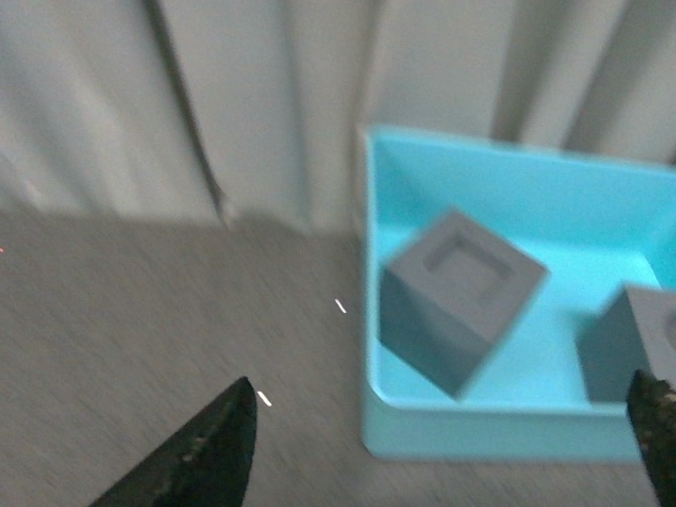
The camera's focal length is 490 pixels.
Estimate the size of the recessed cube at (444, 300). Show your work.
True span ≈ 11.5 cm
Edges: (402, 357), (494, 234)
Apparent span = √((494 - 402)² + (357 - 234)²) = 154 px
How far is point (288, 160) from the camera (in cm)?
39.5
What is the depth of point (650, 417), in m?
0.092
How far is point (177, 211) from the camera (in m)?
0.437
